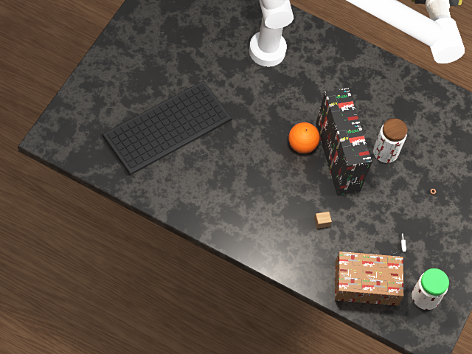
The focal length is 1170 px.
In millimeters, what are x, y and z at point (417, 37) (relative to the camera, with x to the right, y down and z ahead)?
(419, -322, 2715)

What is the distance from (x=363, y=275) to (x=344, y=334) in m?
0.695

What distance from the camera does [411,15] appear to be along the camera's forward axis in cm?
268.5

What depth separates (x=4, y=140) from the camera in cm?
357.7

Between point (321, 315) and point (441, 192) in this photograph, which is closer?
point (441, 192)

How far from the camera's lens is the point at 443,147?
9.759 ft

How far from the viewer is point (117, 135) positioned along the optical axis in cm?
288.9

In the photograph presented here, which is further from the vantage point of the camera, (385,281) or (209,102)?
(209,102)

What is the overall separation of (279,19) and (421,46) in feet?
3.700

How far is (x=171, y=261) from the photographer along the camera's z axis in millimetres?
3439

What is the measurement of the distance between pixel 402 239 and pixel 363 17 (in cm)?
127.2

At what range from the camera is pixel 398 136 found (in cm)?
283.4

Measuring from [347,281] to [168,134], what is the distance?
58.1 cm

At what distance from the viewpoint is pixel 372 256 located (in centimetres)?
274.8

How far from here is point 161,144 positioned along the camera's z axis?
2890mm

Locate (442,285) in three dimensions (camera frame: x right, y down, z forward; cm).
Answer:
(47.2, 24.9, 268.4)

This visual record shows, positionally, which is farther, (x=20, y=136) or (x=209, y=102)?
(x=20, y=136)

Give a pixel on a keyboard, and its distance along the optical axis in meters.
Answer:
(167, 127), 2.910 meters
